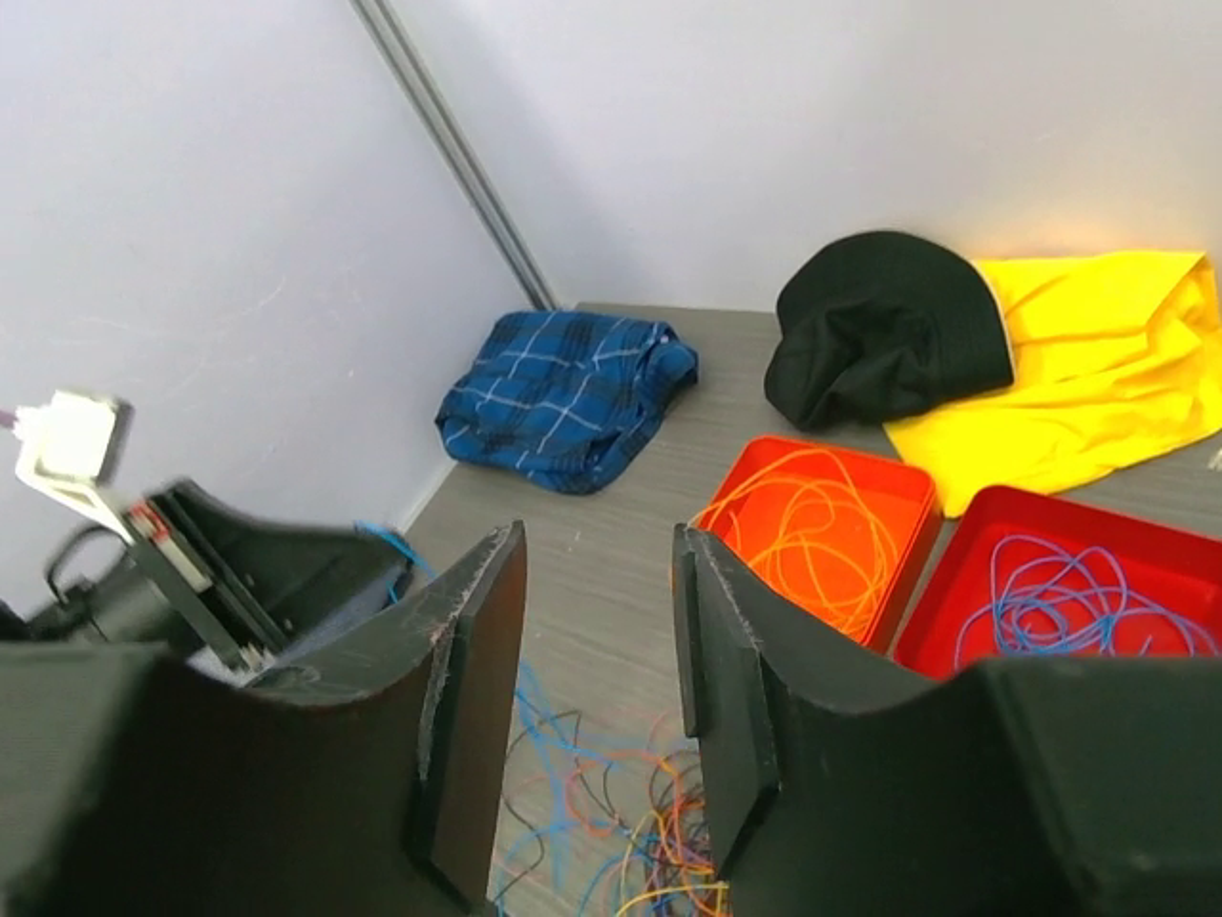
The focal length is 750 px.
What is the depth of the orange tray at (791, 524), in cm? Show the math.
True size ≈ 19.4 cm
Opposite edges: (733, 466), (918, 572)
Size in pixels = √((918 - 733)² + (572 - 466)²) = 213 px
Distance = focal length × true size / size in pixels = 750 × 19.4 / 213 = 68.3 cm
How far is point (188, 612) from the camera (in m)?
0.347
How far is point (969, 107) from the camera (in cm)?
62.0
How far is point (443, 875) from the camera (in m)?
0.081
